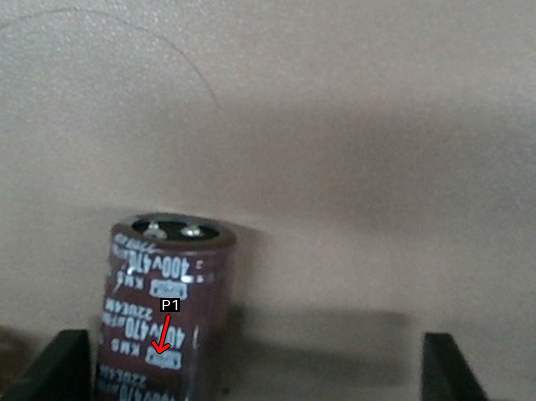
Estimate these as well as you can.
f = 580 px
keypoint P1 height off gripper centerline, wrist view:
up 20 millimeters
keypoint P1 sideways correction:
left 19 millimeters
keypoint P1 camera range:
128 millimeters
